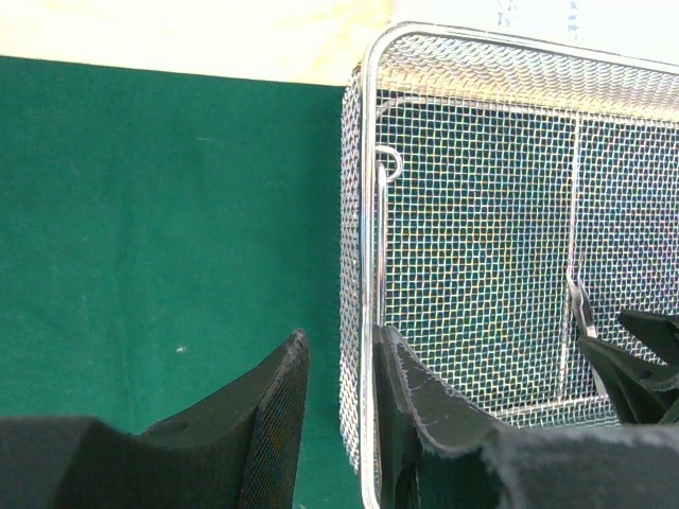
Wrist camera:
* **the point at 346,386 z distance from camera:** 10.0 inches
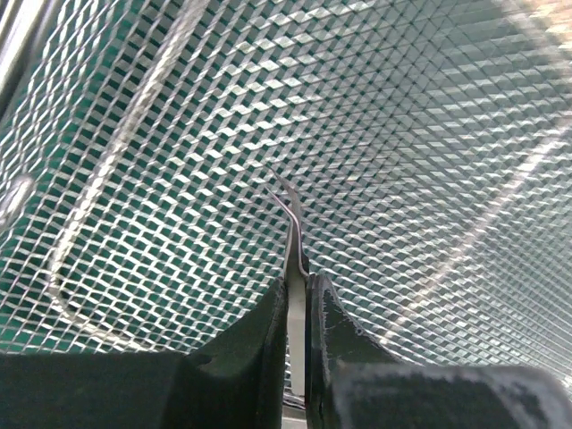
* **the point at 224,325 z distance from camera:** 7.2 inches
